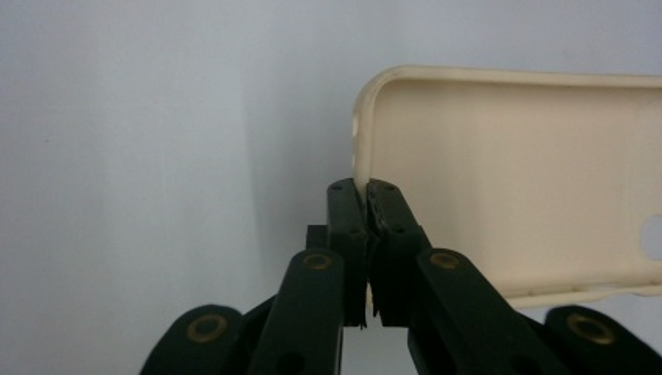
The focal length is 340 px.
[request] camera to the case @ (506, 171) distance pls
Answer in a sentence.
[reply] The picture puts the case @ (506, 171) at a depth of 104 mm.
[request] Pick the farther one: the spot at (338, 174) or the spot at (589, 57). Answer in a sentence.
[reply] Of the spot at (338, 174) and the spot at (589, 57), the one with the larger depth is the spot at (589, 57).
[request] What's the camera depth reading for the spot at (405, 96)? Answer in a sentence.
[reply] The camera is separated from the spot at (405, 96) by 93 mm.
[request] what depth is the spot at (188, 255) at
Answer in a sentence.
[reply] The spot at (188, 255) is at a depth of 142 mm.
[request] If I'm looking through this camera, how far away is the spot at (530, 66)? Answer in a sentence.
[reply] The depth at the spot at (530, 66) is 199 mm.
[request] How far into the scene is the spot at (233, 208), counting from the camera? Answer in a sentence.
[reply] The spot at (233, 208) is at a depth of 149 mm.
